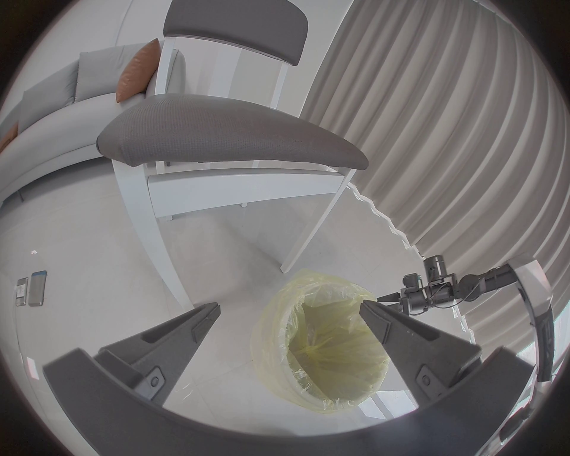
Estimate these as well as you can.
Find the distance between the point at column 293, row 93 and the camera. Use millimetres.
1420

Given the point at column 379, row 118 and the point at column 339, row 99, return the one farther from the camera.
point at column 339, row 99

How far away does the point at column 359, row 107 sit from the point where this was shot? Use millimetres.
1121

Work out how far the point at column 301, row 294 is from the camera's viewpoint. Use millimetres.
253

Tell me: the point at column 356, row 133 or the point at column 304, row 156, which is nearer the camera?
point at column 304, row 156

